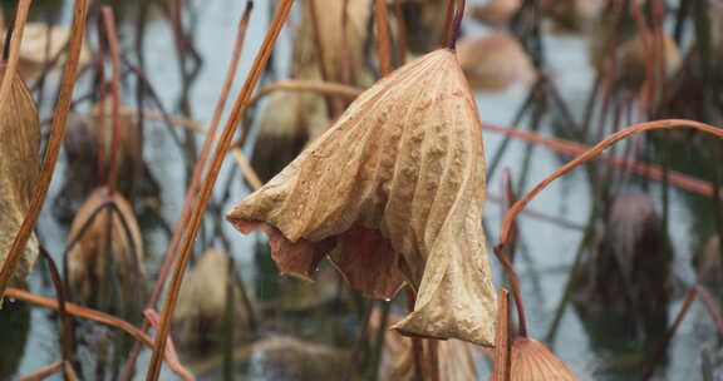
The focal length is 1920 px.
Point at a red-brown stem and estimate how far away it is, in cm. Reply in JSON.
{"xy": [114, 97], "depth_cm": 246.8}
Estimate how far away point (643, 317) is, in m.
3.016
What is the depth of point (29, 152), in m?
1.851
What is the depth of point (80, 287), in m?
2.758
